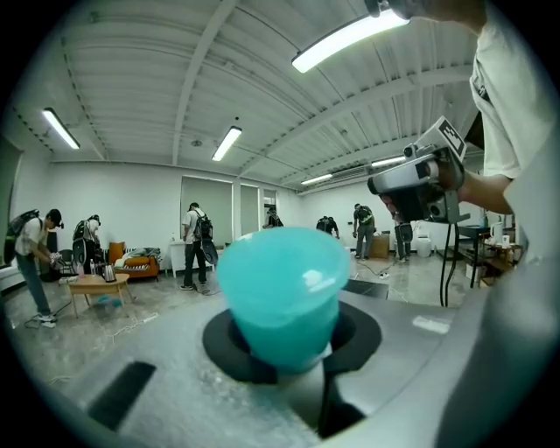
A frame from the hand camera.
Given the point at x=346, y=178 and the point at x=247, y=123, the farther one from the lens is the point at x=346, y=178.
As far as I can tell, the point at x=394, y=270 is 2.28 meters from the camera.
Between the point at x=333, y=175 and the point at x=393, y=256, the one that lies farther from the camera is the point at x=333, y=175.
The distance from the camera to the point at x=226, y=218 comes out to 4.11 meters.
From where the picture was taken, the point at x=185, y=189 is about 3.23 meters away.
